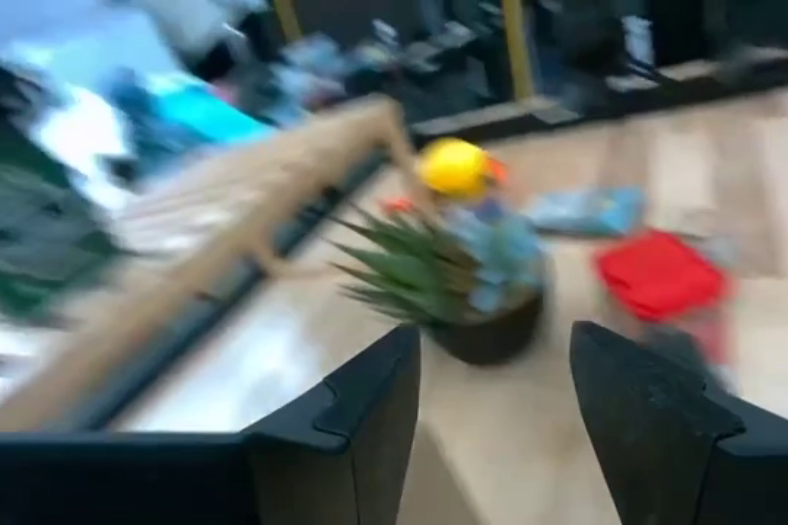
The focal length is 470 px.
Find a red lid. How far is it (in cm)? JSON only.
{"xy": [660, 276], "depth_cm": 23.8}
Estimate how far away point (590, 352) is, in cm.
9.2
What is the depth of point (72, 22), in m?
3.405
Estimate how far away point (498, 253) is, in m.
0.289
